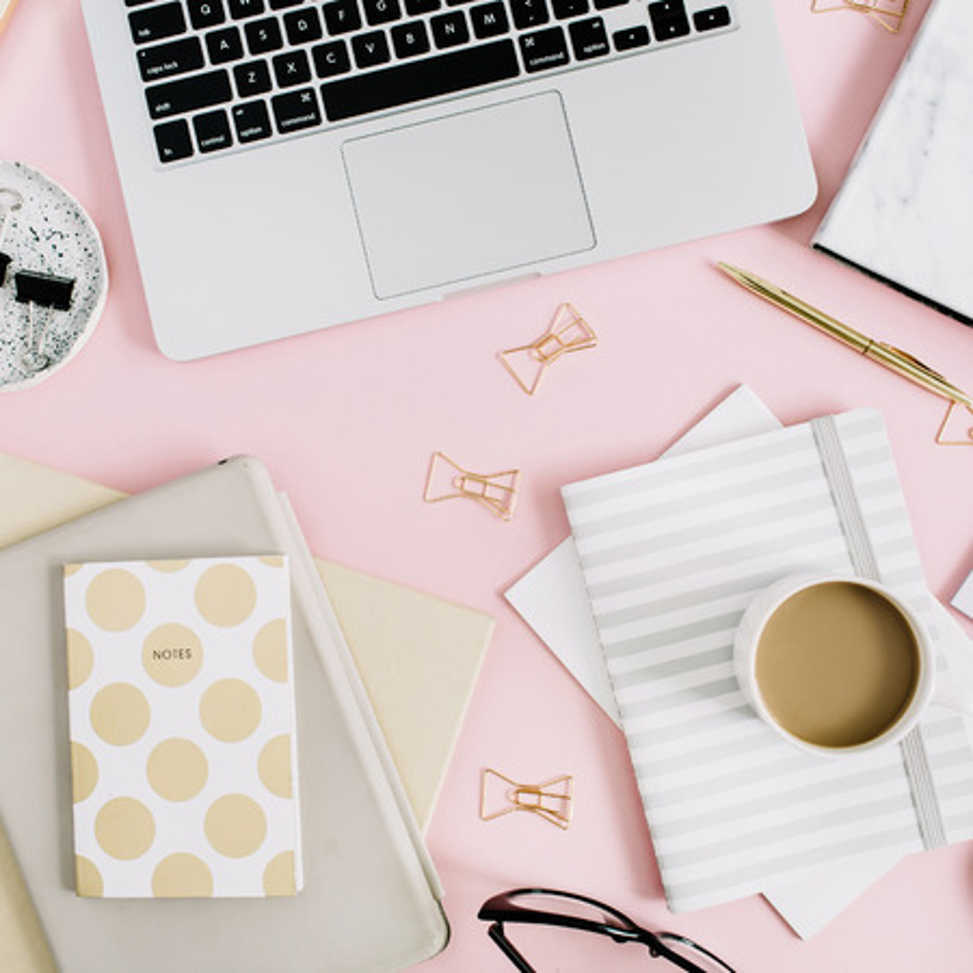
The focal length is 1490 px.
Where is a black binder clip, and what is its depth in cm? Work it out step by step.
Position in the image: (42, 310)
Endpoints: (33, 372), (44, 275)
Size in pixels = √((44 - 33)² + (372 - 275)²) = 98 px
True size ≈ 4.6 cm
Distance from the camera = focal length · true size / size in pixels = 1490 · 4.6 / 98 = 69.9 cm
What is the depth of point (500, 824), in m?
0.703
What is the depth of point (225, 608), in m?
0.674
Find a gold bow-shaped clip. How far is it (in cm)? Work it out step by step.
Position in the image: (548, 349)
Endpoints: (513, 375), (584, 321)
Size in pixels = √((584 - 513)² + (375 - 321)²) = 89 px
True size ≈ 4.2 cm
Distance from the camera = focal length · true size / size in pixels = 1490 · 4.2 / 89 = 70.3 cm
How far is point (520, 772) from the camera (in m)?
0.704
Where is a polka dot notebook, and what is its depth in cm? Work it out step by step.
Position in the image: (182, 729)
Endpoints: (169, 561), (195, 894)
Size in pixels = √((195 - 169)² + (894 - 561)²) = 334 px
True size ≈ 15.1 cm
Distance from the camera = focal length · true size / size in pixels = 1490 · 15.1 / 334 = 67.4 cm
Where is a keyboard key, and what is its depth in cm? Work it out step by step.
Position in the image: (420, 81)
Endpoints: (325, 104), (515, 57)
Size in pixels = √((515 - 325)² + (104 - 57)²) = 196 px
True size ≈ 8.9 cm
Distance from the camera = focal length · true size / size in pixels = 1490 · 8.9 / 196 = 67.7 cm
